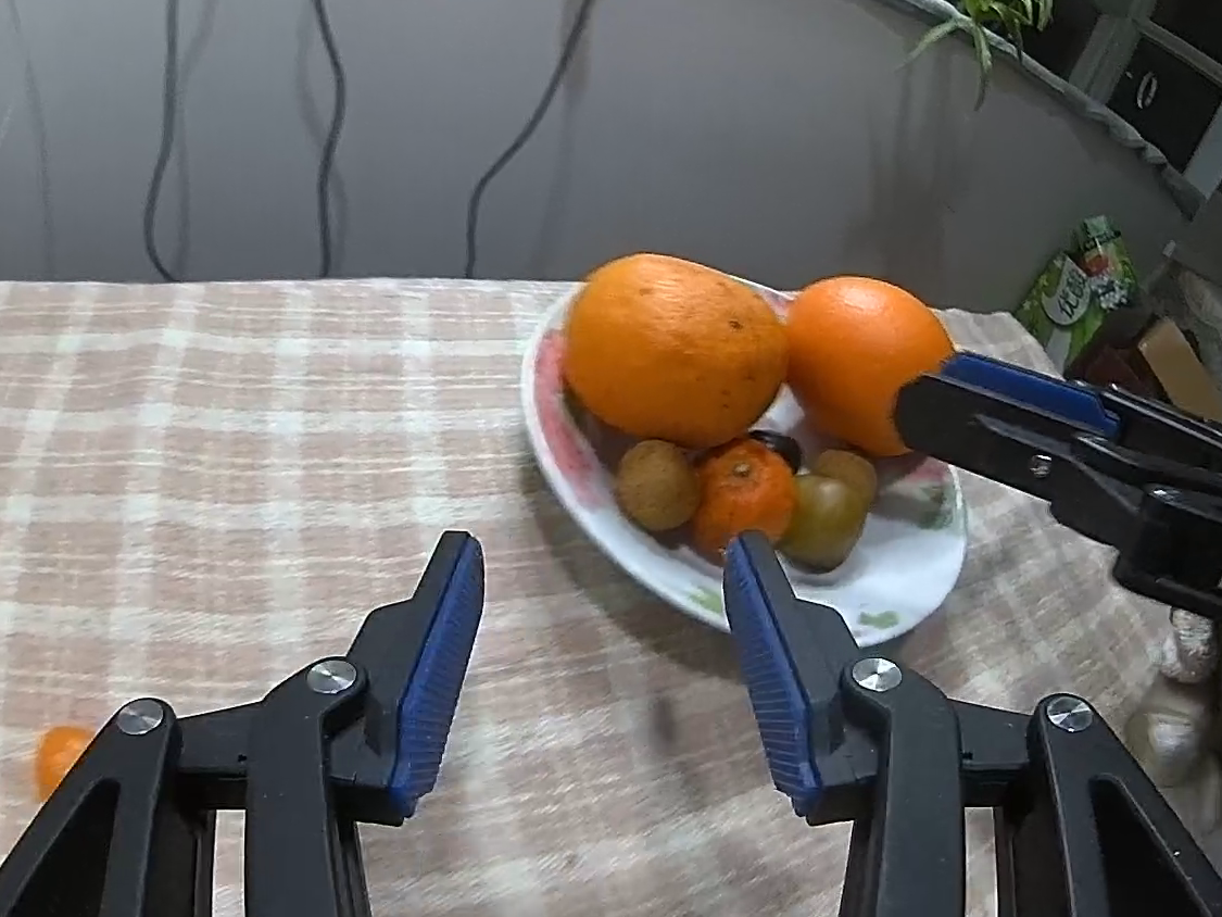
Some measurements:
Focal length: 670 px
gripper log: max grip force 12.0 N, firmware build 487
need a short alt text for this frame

Robot grippers near a plate of fruit

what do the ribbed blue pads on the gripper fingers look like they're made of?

They look like rubber or a soft plastic.

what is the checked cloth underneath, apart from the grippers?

The checked cloth is under the plate of fruit.

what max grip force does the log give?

12.0 N

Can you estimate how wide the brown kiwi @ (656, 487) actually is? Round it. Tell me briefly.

The real-world width of the brown kiwi @ (656, 487) is close to 1 inch.

